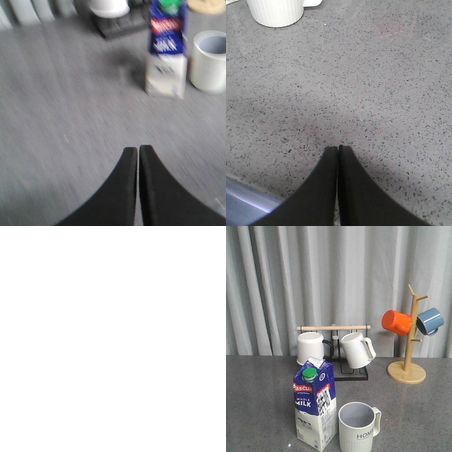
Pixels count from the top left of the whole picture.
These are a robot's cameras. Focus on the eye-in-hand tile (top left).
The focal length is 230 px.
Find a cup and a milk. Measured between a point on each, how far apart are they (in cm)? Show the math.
Cup: pixel (214, 61), depth ~ 43.8 cm
Milk: pixel (167, 52), depth ~ 41.2 cm
Offset in the image plane ~ 9.1 cm
Depth offset = 43.8 - 41.2 = 2.6 cm
Total distance = sqrt(offset in the image plane**2 + depth offset**2) = sqrt(9.1**2 + 2.6**2) = 9.5 cm
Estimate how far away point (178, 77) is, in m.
0.451
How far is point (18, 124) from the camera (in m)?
0.456
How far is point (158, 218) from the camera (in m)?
0.061
